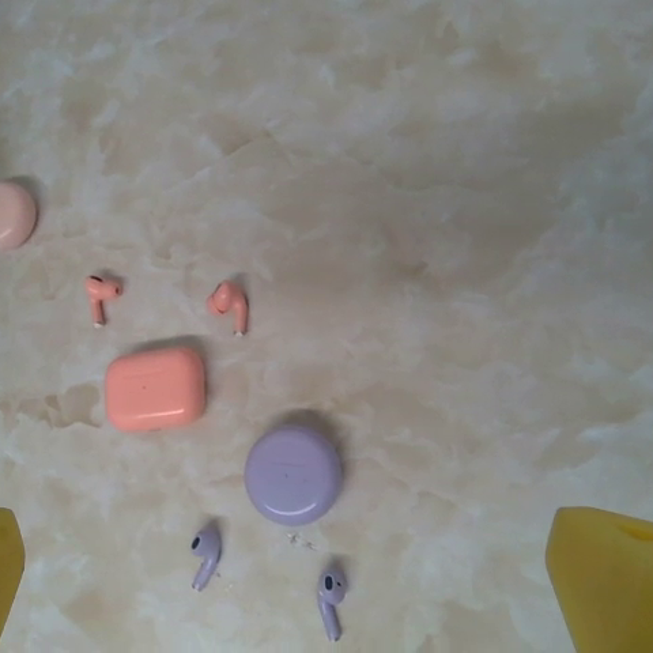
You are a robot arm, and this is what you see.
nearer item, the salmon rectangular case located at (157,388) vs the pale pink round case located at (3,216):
salmon rectangular case
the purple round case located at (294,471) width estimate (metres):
0.05
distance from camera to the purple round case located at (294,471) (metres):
0.26
